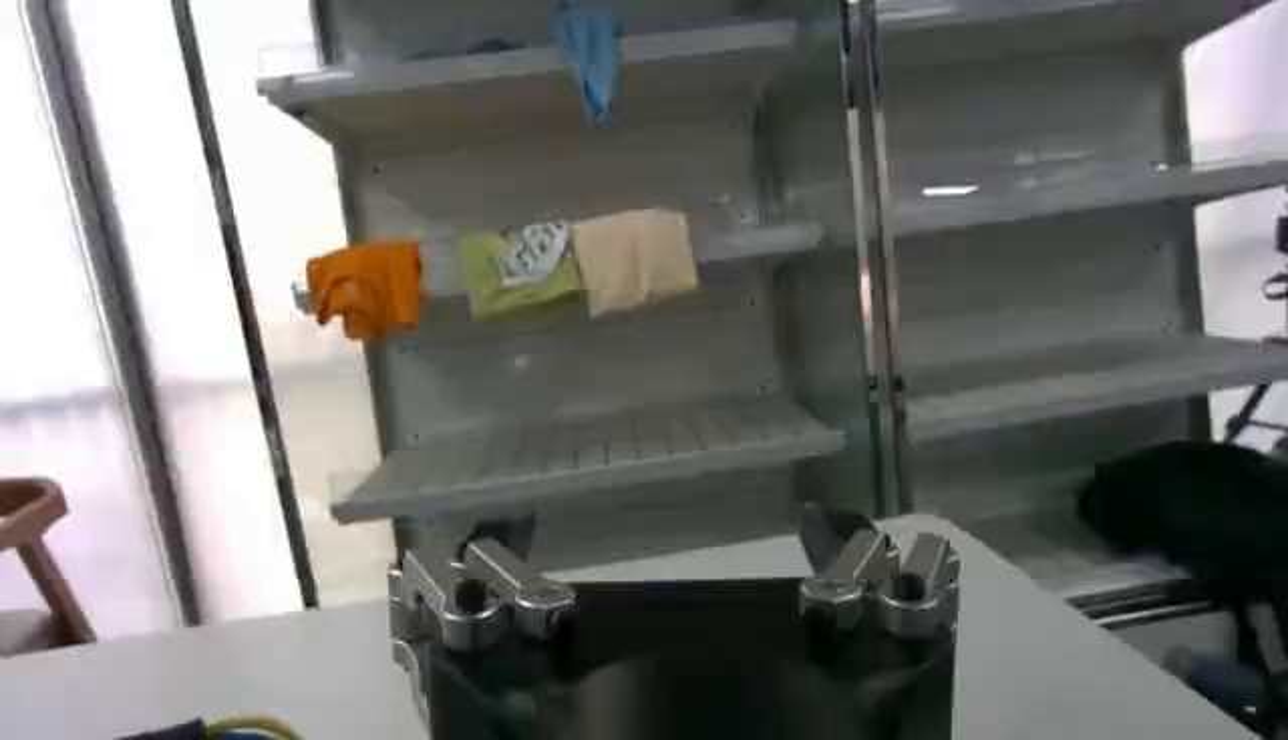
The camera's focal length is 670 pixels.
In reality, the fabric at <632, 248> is 18.9cm wide.
